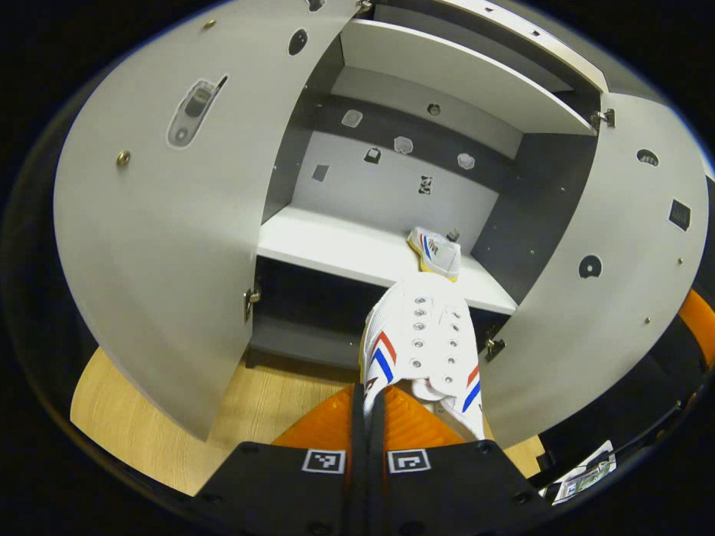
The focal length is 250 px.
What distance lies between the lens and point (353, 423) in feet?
0.290

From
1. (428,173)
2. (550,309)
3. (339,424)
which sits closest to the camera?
(339,424)

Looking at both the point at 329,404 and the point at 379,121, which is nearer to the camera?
the point at 329,404

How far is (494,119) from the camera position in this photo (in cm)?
44.0

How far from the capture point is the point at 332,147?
1.695ft

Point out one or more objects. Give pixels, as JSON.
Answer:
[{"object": "cabinet", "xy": [414, 86]}, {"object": "white shoe", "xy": [423, 342]}, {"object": "wooden floor", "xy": [131, 422]}]

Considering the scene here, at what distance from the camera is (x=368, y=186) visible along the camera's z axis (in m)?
0.567

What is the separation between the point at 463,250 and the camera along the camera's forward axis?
0.643 meters

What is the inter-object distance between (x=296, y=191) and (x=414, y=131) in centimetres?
33.7

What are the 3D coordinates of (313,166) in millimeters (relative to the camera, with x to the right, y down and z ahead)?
(-109, -281, 543)

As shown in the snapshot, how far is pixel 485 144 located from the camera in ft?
1.586

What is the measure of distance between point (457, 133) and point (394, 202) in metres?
0.264

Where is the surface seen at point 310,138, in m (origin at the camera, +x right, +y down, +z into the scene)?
(-0.114, -0.352, 0.504)

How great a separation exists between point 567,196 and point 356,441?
552mm

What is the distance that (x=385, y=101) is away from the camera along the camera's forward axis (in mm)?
448

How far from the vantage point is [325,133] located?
1.634 ft

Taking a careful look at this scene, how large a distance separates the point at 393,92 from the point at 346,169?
0.844ft
